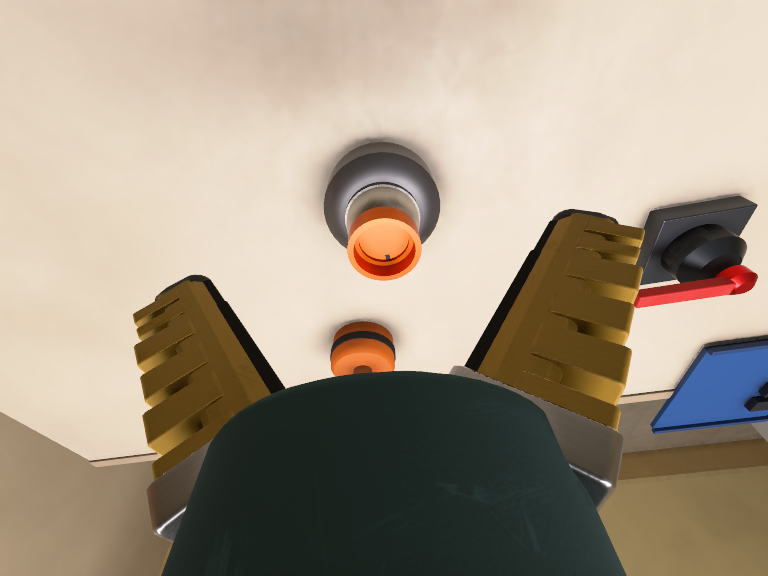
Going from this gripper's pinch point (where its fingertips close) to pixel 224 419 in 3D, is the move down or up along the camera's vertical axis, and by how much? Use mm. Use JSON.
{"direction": "down", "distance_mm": 29}

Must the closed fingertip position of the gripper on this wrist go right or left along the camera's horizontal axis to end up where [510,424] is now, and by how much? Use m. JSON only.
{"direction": "right", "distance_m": 0.019}

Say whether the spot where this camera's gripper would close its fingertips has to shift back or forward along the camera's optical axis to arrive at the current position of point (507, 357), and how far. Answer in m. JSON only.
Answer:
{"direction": "back", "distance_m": 0.054}

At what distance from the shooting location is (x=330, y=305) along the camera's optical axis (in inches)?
17.67

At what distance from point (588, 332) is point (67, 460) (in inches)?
73.00

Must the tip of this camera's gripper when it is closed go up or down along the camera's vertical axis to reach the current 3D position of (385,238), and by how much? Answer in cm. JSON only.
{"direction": "up", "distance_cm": 4.0}

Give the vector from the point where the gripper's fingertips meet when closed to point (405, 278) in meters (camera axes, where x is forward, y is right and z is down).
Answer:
(0.304, 0.029, -0.009)

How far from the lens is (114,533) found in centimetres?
139.3

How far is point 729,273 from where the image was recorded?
1.074 ft

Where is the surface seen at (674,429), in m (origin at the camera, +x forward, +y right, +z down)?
(0.677, 0.598, 0.291)

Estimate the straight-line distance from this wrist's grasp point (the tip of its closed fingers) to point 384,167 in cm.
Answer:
20.1

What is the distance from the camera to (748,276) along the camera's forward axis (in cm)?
31.9

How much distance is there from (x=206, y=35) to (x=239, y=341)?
292 millimetres

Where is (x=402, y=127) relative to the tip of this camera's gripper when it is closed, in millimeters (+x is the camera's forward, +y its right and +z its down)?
(188, 19, -146)

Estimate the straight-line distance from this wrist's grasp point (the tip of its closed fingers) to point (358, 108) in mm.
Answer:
238

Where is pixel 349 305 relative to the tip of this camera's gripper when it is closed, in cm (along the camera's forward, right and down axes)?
(33.2, -4.6, 2.7)

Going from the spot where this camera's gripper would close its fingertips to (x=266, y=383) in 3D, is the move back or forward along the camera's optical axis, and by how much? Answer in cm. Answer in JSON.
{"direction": "back", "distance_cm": 4.5}

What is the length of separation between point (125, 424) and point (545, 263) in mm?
815

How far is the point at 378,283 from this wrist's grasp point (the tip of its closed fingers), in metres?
0.31

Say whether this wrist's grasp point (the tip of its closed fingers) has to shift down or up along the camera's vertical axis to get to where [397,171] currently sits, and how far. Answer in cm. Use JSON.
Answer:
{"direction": "up", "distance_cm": 10.1}
